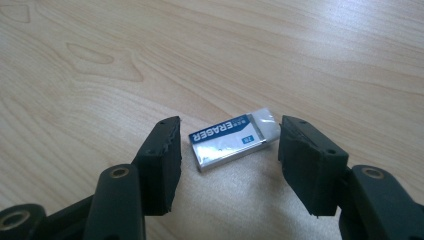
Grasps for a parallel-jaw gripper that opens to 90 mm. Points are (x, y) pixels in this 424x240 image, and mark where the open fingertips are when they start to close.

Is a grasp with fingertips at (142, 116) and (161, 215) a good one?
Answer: No

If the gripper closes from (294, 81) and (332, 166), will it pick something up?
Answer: No

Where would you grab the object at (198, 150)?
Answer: [[219, 108], [252, 178]]

